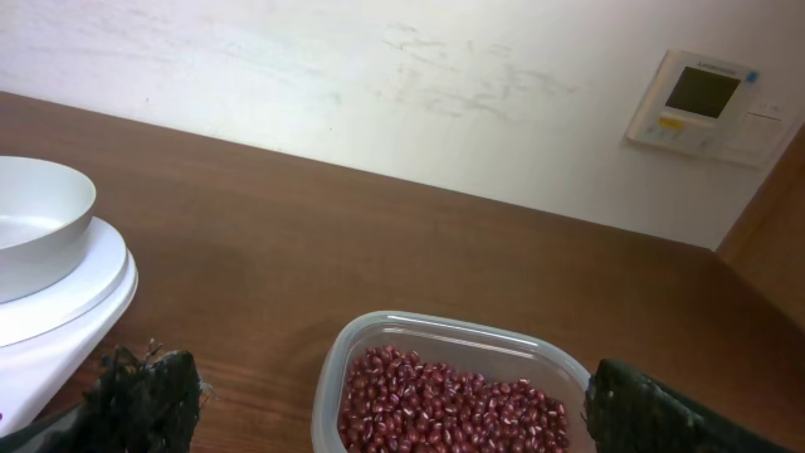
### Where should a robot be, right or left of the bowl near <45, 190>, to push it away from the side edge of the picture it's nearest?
left

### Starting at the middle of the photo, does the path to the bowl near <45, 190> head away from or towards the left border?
towards

